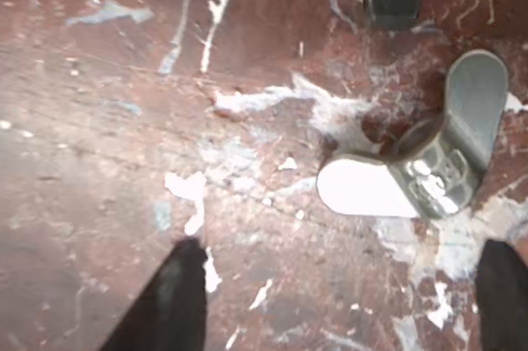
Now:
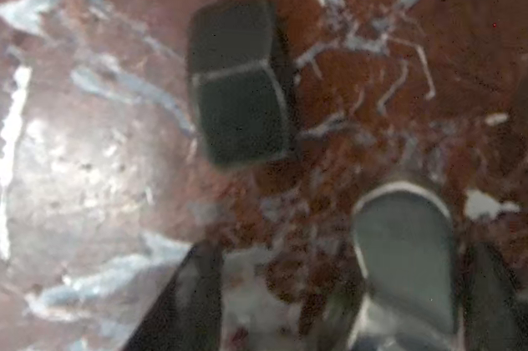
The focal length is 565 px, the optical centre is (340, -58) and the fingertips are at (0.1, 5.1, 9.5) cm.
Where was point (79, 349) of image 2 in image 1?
[234, 143]
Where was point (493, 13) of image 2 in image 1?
out of view
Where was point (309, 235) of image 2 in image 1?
[395, 98]
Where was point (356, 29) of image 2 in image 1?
out of view
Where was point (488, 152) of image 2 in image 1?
[520, 67]
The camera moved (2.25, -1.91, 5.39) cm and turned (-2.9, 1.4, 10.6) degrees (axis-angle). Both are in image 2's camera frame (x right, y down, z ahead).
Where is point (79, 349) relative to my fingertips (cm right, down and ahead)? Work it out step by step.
Same point in image 1: (234, 143)
Lens distortion: small
Without the rotation = (234, 143) rotated by (2.9, -1.4, -10.6) degrees = (257, 129)
Parallax in y = 129 - 349 = -220 px
Pixels from centre = 129 - (-58) = 187 px
Depth = (focal length * move down - pixels from centre * move ahead) / parallax = (565 * (-1.91) - 187 * 5.39) / (-220) = (-1079.15 - 1007.93) / (-220) = -2087.08 / (-220) = 9.5 cm
Right of the camera ≈ -4.4 cm
Down from the camera ≈ 6.4 cm
Offset = (right, down, depth) - fingertips = (-4.4, 6.4, 9.5) - (0.1, 5.1, 9.5) = (-4.5, 1.3, 0.0) cm
Between the fingers? maybe
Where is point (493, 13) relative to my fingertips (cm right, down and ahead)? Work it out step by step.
Same point in image 1: out of view, so can't triangulate
Depth ≈ 9.2 cm
Right of the camera = (x - centre x) * depth / focal length = (493 - 340) * 9.2 / 565 = 2.5 cm
Down from the camera = (y - centre y) * depth / focal length = (13 - (-58)) * 9.2 / 565 = 1.2 cm
Offset = (right, down, depth) - fingertips = (2.5, 1.2, 9.2) - (0.1, 5.1, 9.5) = (2.4, -3.9, -0.3) cm
Between the fingers? no
